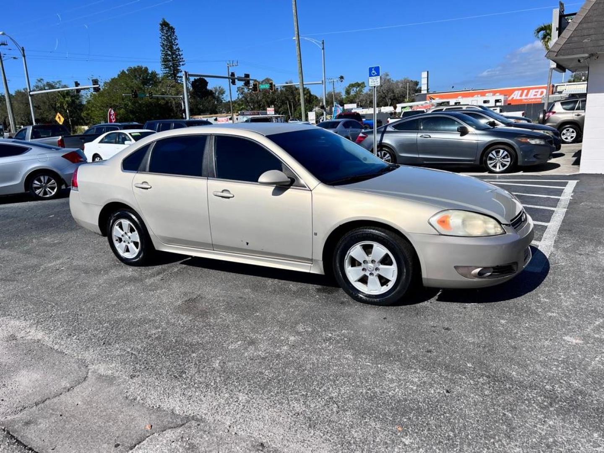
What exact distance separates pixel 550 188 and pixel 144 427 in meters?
8.80

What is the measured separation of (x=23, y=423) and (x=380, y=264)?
2.68m

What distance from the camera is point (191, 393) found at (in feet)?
9.50

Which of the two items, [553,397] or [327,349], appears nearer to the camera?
[553,397]

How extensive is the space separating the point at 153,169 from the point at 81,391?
8.42 ft

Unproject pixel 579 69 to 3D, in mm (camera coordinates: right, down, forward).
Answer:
(7822, -4410, 13016)

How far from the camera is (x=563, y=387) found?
109 inches

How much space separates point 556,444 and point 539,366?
76cm

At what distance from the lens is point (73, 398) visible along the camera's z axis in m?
2.90

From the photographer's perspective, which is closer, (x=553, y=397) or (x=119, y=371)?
(x=553, y=397)

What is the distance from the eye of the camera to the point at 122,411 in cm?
275

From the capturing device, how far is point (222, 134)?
15.0 feet

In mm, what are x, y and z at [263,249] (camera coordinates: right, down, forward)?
(-361, 213, 4305)

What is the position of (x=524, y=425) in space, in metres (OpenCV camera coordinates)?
(1.18, 1.06, 2.46)

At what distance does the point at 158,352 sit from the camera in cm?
342

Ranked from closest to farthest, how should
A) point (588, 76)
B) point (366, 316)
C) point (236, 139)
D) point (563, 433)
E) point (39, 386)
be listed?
point (563, 433) < point (39, 386) < point (366, 316) < point (236, 139) < point (588, 76)

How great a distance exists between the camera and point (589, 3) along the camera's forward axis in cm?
996

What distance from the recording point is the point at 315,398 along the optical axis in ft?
9.12

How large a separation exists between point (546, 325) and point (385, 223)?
4.72ft

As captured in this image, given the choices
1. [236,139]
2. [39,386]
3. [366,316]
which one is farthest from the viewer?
[236,139]

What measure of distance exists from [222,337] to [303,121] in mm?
23059

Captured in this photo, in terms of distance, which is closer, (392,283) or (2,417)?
(2,417)

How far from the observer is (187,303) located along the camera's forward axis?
168 inches
